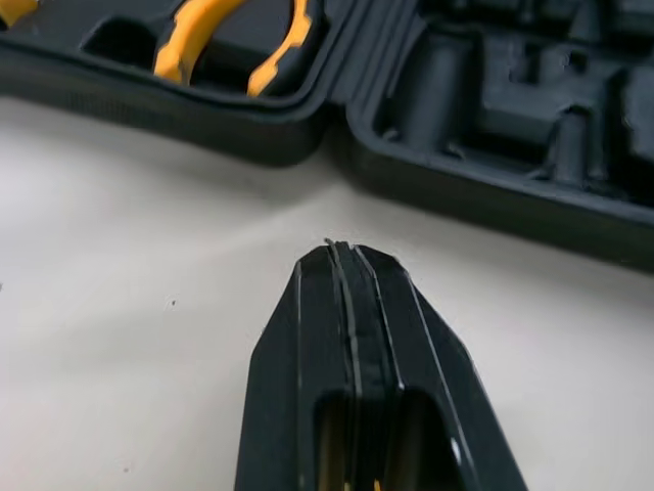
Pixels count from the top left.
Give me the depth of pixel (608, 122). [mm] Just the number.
119
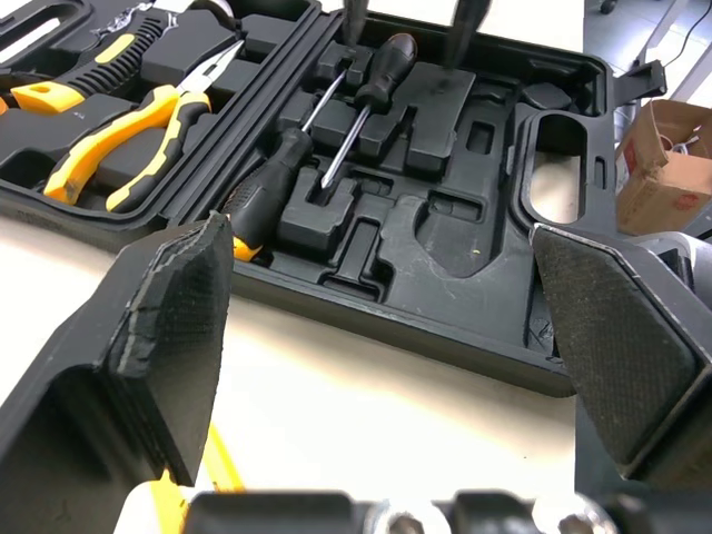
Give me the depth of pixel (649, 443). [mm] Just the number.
63
